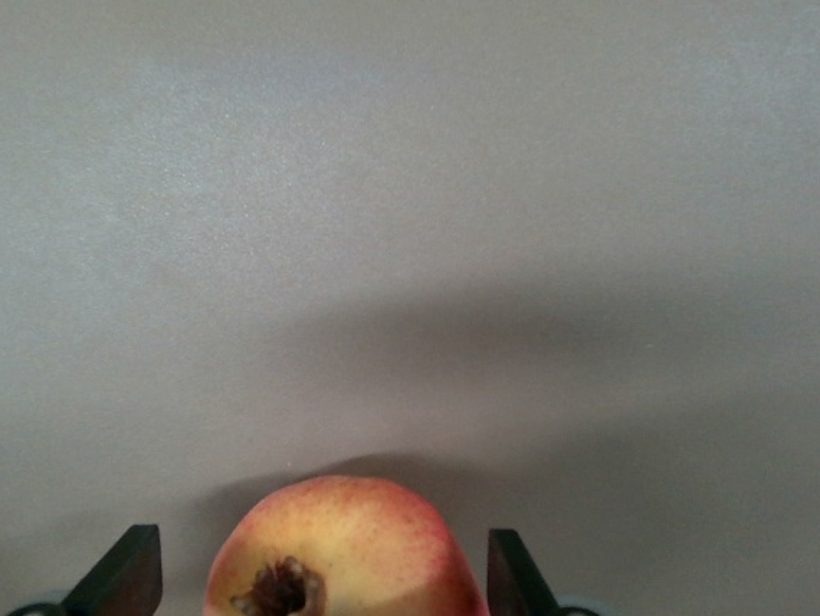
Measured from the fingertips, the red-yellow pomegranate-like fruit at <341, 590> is 3.4 centimeters away.
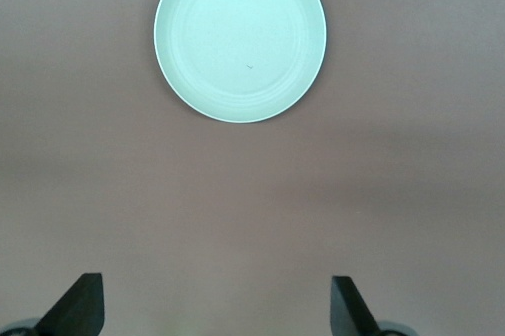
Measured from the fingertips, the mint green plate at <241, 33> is 41.6 centimeters away.
